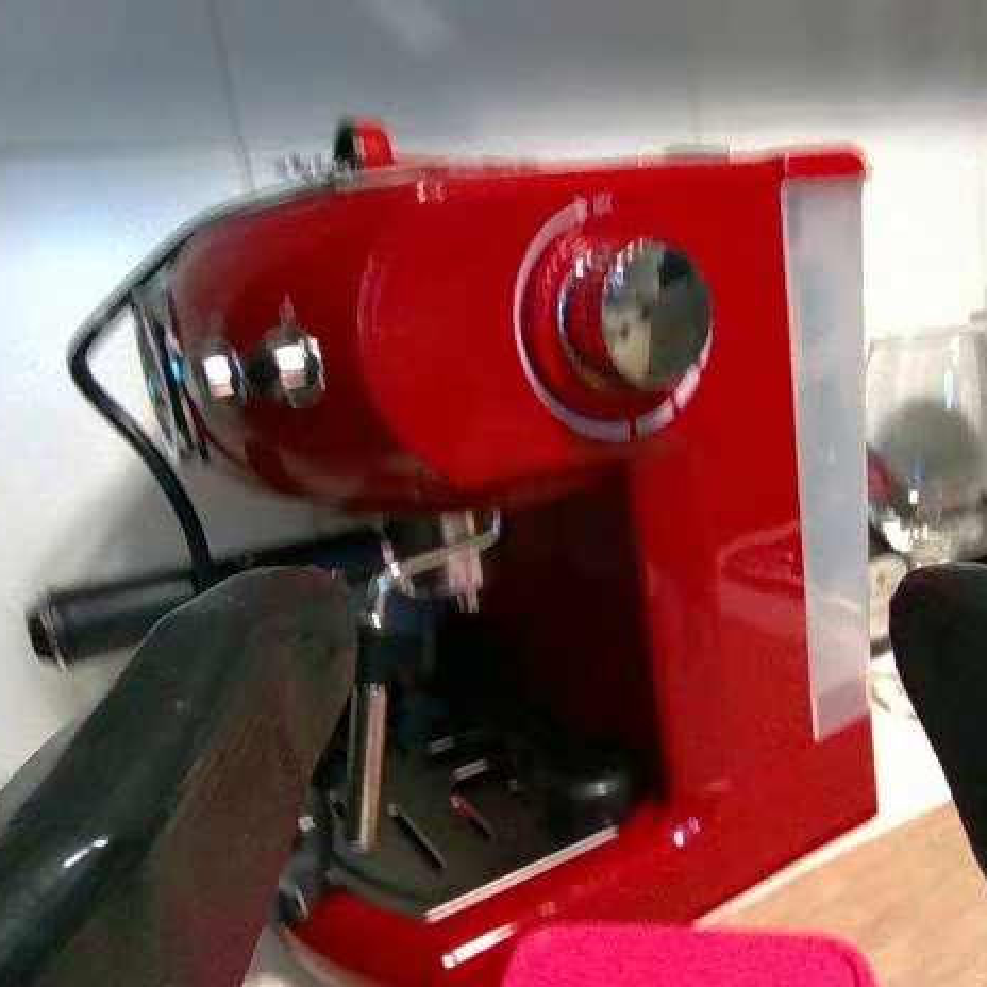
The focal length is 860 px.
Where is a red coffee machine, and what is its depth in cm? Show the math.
Pixel: (581, 377)
Endpoints: (498, 164), (512, 943)
Size in pixels = sqrt((512 - 498)^2 + (943 - 164)^2) = 779 px
True size: about 26.2 cm
Distance = focal length * true size / size in pixels = 860 * 26.2 / 779 = 28.9 cm
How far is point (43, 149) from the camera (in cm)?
40.8
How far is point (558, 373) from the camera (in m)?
0.268
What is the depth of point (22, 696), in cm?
43.2
